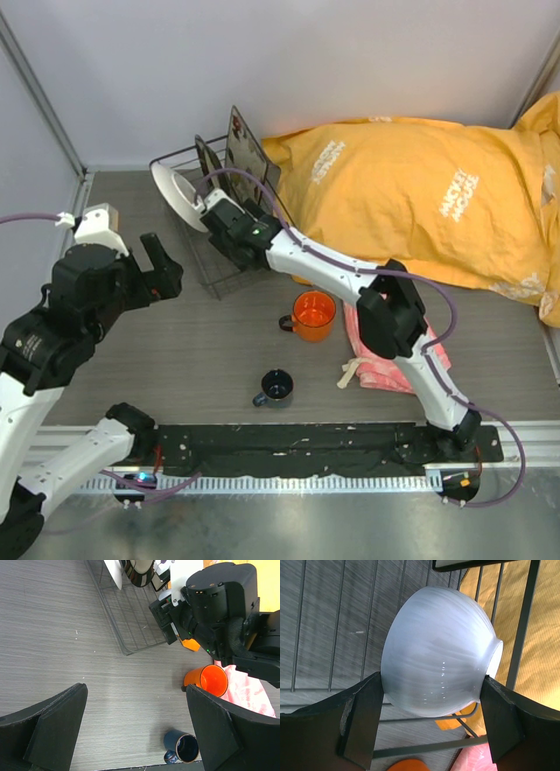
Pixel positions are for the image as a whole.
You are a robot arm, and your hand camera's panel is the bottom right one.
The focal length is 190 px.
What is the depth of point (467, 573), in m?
0.269
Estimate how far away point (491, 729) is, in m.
0.115
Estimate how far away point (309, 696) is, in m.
0.203
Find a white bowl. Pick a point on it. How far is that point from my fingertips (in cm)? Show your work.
Where the fingertips would meet: pixel (432, 677), depth ≈ 14.9 cm
White bowl: pixel (437, 652), depth ≈ 12.0 cm
Ahead = object depth - fingertip depth = 12.0 - 14.9 = -2.9 cm
Right of the fingertips ≈ 0.4 cm
Down from the fingertips ≈ -1.9 cm
Total distance = sqrt(ahead^2 + right^2 + down^2) = sqrt((-2.9)^2 + 0.4^2 + (-1.9)^2) = 3.5 cm
